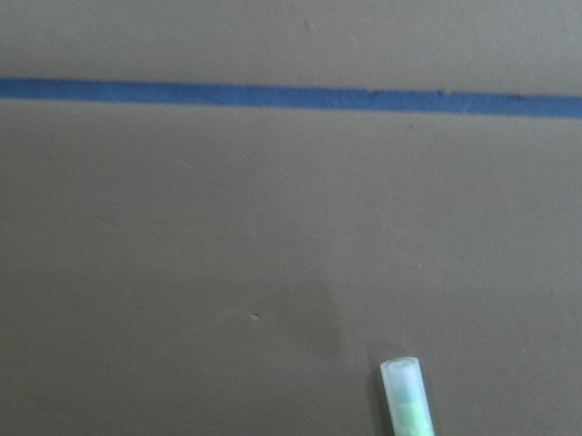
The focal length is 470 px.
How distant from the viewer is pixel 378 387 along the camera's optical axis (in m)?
0.200

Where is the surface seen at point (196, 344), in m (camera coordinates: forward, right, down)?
(0.204, -0.041, 0.055)

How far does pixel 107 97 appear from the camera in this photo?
0.210 meters

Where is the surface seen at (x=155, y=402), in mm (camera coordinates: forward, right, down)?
(203, -58, 79)

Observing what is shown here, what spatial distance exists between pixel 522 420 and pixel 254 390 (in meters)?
0.114

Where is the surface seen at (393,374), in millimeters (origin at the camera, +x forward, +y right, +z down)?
(195, 43, 65)

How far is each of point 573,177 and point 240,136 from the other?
5.71 inches

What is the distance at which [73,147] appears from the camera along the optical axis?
0.209 m

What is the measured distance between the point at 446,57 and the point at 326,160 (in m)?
0.070

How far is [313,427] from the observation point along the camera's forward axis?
0.657ft

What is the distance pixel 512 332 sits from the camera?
0.654ft

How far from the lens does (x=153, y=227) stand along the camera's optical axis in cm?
20.6

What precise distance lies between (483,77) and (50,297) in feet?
0.697

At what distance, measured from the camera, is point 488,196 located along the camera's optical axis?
0.663ft

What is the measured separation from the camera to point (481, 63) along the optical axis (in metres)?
0.204

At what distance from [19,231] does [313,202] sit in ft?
0.427

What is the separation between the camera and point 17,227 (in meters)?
0.208
